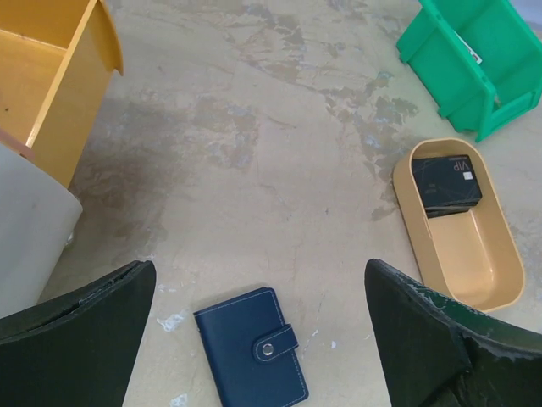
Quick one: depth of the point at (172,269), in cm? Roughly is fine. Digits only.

34

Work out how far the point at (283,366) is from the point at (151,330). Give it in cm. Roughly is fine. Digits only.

12

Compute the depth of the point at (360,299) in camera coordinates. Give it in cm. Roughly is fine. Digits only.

37

